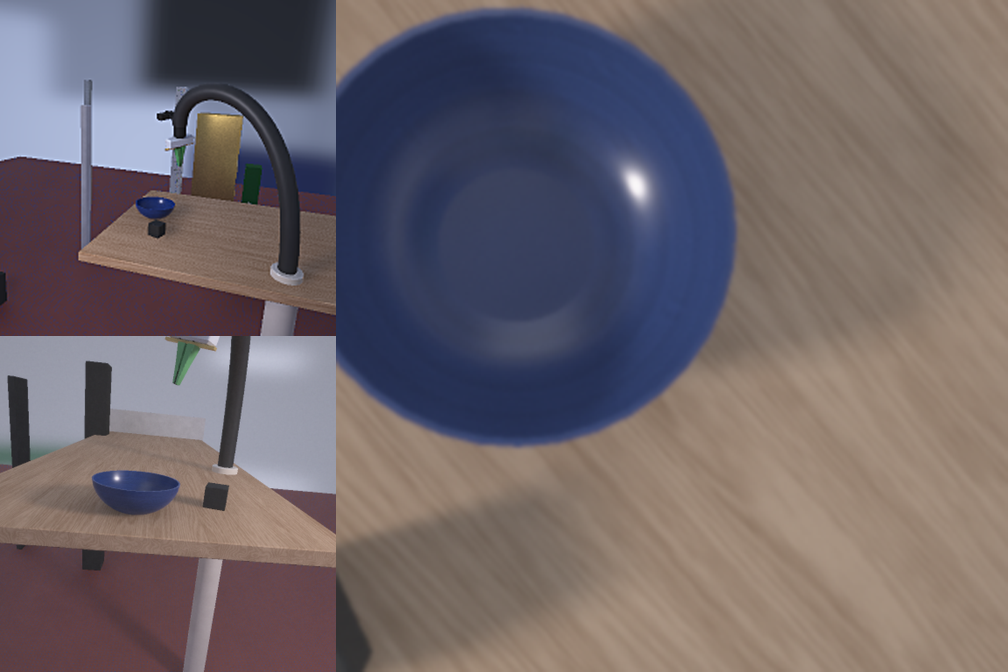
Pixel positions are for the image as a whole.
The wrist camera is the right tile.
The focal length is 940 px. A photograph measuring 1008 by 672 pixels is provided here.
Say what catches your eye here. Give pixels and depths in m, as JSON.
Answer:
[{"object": "bowl", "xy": [511, 228], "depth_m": 0.399}]

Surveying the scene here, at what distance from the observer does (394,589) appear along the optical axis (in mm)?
387

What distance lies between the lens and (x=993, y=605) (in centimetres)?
43.5

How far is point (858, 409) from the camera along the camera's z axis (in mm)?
428

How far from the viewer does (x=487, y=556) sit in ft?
1.294

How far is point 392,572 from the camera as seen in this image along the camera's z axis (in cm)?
38.7

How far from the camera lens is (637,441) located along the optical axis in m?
0.409
